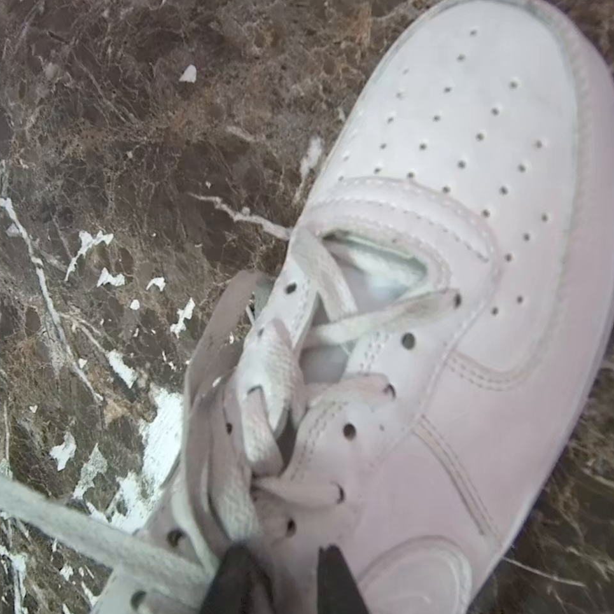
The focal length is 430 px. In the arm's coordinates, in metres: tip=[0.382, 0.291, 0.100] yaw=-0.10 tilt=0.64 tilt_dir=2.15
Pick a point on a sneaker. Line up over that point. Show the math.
Sneaker: at (385, 414)
Where the gripper would land: (278, 572)
Offset right in the image ≈ 0.020 m
Offset up in the image ≈ 0.030 m
Image right, in the arm's axes = (cos(yaw), sin(yaw)) = (cos(-0.10), sin(-0.10)) = (0.995, -0.100)
Image up, in the arm's axes = (-sin(yaw), cos(yaw)) = (0.100, 0.995)
Move = offset right × image right + offset up × image up = 0.020 × (0.995, -0.100) + 0.030 × (0.100, 0.995) = (0.023, 0.028) m
New position = tip + move = (0.382, 0.291) + (0.023, 0.028) = (0.405, 0.319) m
Length of the move = √(0.023² + 0.028²) = 0.036 m
Lined up before moving (within 0.02 m)? 0.036 ≥ 0.02, so no
